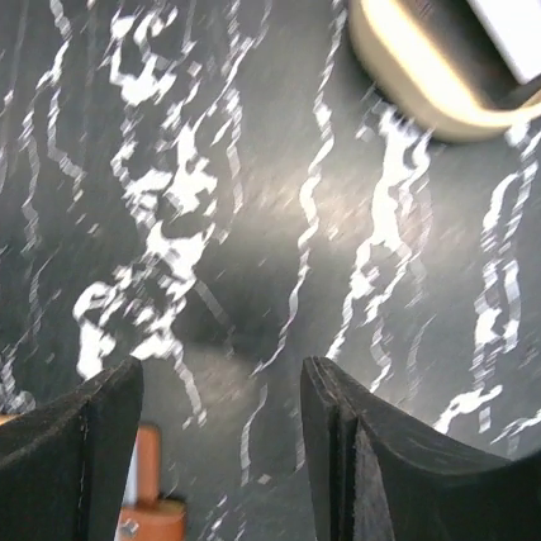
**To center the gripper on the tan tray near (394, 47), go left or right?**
Right

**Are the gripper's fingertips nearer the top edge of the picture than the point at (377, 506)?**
Yes

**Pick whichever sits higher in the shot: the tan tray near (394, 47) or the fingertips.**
The tan tray near (394, 47)

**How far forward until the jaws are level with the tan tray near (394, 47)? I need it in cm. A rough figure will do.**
Approx. 12cm

